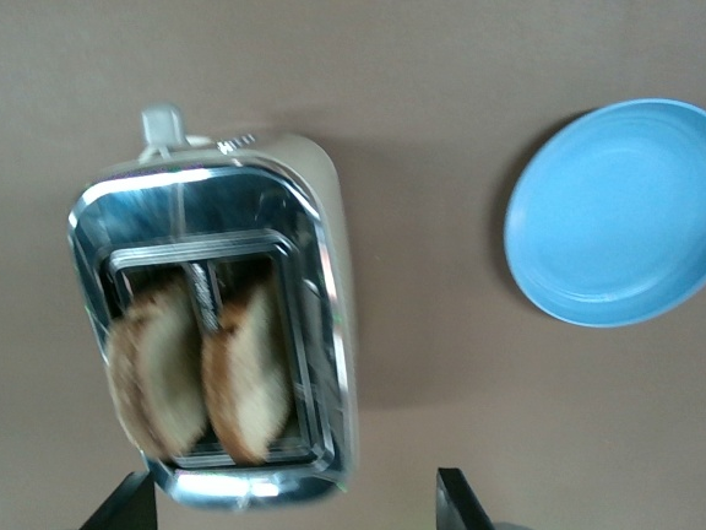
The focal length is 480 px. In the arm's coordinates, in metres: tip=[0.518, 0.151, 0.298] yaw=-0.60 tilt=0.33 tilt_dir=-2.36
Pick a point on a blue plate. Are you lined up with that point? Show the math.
Blue plate: pixel (612, 220)
Spot straight below the gripper: (324, 316)
Error right in the picture ≈ 0.247 m
Error up in the picture ≈ 0.013 m
Picture right, in the arm's axes = (cos(yaw), sin(yaw)) = (cos(-0.60), sin(-0.60)) = (0.825, -0.565)
Picture up, in the arm's axes = (-sin(yaw), cos(yaw)) = (0.565, 0.825)
Move = error right * picture right + error up * picture up = 0.247 * (0.825, -0.565) + 0.013 * (0.565, 0.825) = (0.211, -0.129) m
Target = tip + move = (0.518, 0.151) + (0.211, -0.129) = (0.729, 0.022) m
Distance to move = sqrt(0.211^2 + (-0.129)^2) = 0.247 m
Lined up (within 0.02 m)? 0.247 >= 0.02, so no
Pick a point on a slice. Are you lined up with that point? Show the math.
Slice: pixel (155, 344)
Spot straight below the gripper: (324, 316)
Error right in the picture ≈ -0.093 m
Error up in the picture ≈ -0.004 m
Picture right, in the arm's axes = (cos(yaw), sin(yaw)) = (cos(-0.60), sin(-0.60)) = (0.825, -0.565)
Picture up, in the arm's axes = (-sin(yaw), cos(yaw)) = (0.565, 0.825)
Move = error right * picture right + error up * picture up = -0.093 * (0.825, -0.565) + (-0.004) * (0.565, 0.825) = (-0.079, 0.049) m
Target = tip + move = (0.518, 0.151) + (-0.079, 0.049) = (0.439, 0.200) m
Distance to move = sqrt((-0.079)^2 + 0.049^2) = 0.093 m
Lined up (within 0.02 m)? 0.093 >= 0.02, so no
